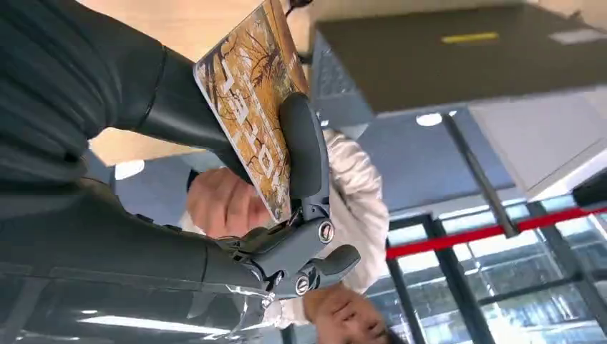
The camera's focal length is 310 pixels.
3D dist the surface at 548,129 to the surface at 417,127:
1.7 metres.
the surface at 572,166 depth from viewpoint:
0.5 metres.
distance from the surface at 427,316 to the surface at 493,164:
1.8 metres.
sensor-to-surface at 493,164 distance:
2.9 metres.
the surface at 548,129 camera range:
0.5 metres.
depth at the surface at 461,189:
3.4 metres.
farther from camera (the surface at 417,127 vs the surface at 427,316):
The surface at 427,316.
